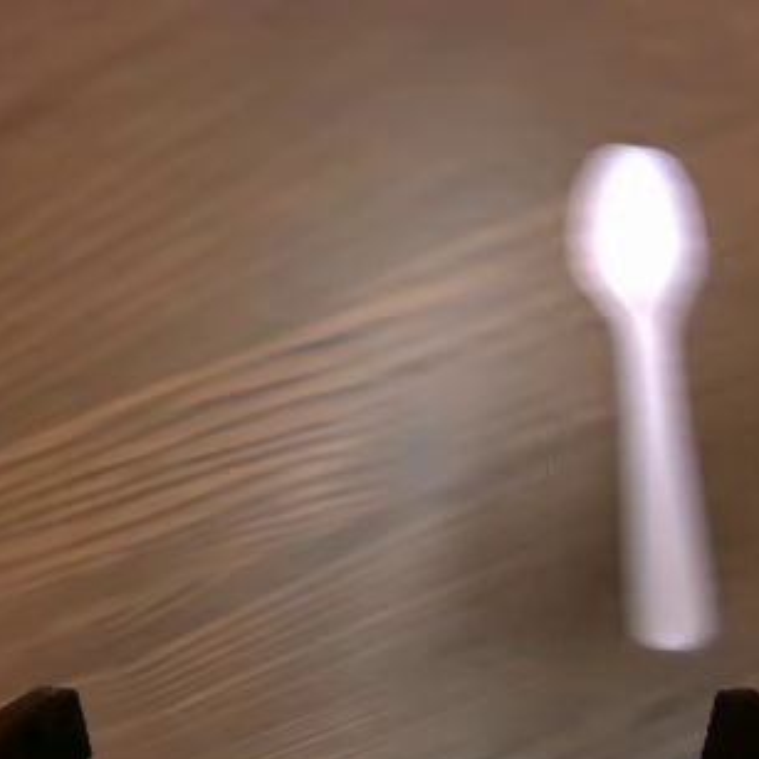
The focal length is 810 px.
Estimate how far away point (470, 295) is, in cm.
27.2
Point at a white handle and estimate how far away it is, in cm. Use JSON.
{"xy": [671, 609], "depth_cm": 26.0}
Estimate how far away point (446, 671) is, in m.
0.28
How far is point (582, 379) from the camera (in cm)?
26.7
